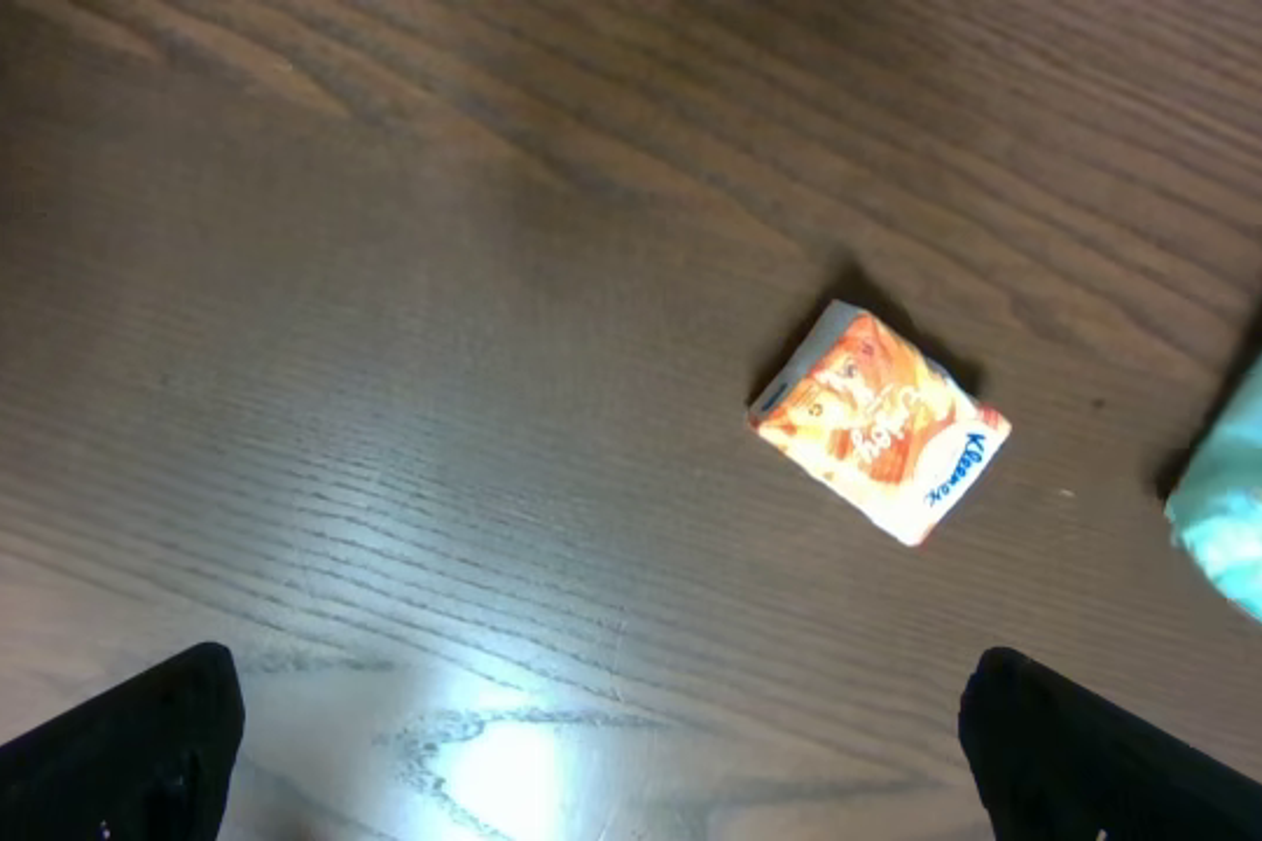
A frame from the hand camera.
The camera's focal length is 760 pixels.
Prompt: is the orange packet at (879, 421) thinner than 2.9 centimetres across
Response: no

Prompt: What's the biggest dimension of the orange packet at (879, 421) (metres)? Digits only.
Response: 0.074

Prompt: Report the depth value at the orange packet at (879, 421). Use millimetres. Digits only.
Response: 247

